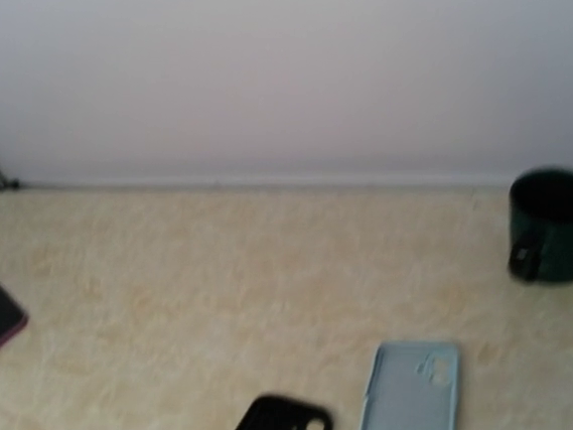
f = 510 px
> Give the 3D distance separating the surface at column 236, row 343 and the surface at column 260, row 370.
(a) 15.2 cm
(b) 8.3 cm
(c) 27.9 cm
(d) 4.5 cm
d
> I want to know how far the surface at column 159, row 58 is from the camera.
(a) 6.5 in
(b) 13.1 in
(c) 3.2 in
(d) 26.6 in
d
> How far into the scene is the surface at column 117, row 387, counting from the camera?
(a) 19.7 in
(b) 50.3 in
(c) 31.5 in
a
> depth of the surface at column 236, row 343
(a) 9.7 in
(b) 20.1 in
b
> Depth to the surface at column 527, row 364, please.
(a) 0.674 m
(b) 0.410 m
b
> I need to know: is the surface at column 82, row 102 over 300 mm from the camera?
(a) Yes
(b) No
a
